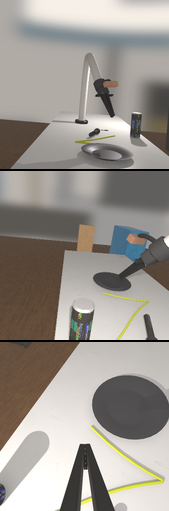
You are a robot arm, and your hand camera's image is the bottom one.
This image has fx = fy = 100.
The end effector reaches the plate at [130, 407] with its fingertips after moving 12.9cm right, 3.5cm up and 16.8cm forward.
